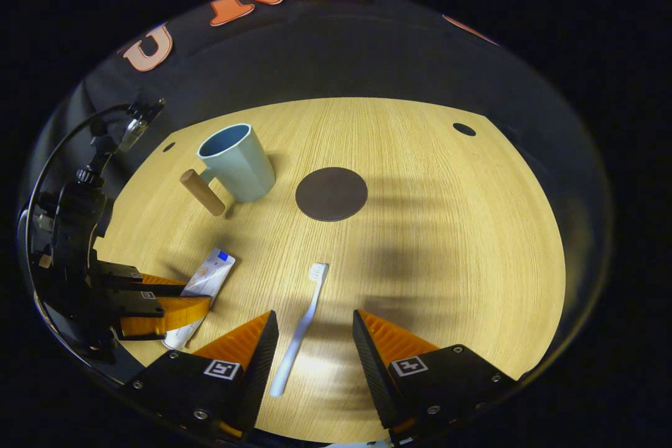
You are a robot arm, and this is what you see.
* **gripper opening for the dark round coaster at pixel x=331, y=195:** 86mm.
